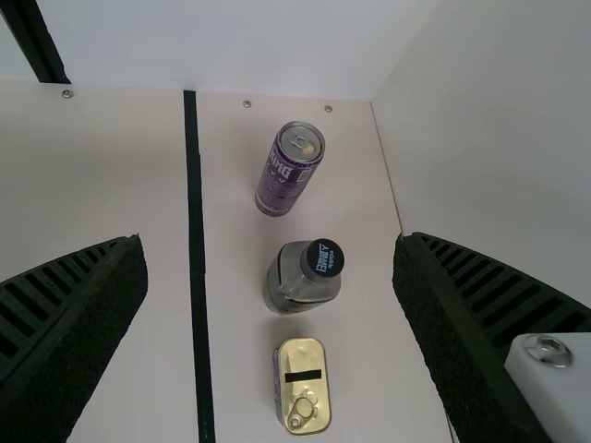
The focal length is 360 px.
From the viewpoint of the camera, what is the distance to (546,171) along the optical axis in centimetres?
35.2

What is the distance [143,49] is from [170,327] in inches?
14.37

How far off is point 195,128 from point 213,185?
9.7 cm

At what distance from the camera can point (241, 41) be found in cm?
49.3

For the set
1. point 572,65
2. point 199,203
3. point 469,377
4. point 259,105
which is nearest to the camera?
point 469,377

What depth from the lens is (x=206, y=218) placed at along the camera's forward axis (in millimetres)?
496

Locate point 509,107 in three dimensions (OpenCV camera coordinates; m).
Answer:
(0.229, -0.122, 0.386)

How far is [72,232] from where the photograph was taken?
445mm

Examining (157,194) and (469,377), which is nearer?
(469,377)

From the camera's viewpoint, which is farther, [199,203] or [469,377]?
[199,203]

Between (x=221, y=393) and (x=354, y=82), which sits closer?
(x=221, y=393)

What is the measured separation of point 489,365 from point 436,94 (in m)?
0.50

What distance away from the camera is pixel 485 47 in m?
0.41

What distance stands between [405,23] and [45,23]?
0.46 metres

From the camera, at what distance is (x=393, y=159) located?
1.951ft

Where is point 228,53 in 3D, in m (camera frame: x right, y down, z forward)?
(-0.095, -0.237, 0.509)

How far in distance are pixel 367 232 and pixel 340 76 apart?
0.26m

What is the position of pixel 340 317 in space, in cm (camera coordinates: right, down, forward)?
(6.0, 13.1, 49.4)

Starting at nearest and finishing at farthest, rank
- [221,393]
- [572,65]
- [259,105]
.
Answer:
1. [572,65]
2. [221,393]
3. [259,105]

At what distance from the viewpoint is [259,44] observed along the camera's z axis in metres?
0.51

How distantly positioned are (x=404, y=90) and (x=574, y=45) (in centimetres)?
25.5

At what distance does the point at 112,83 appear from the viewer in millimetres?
530

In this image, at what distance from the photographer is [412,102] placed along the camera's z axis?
54.3cm
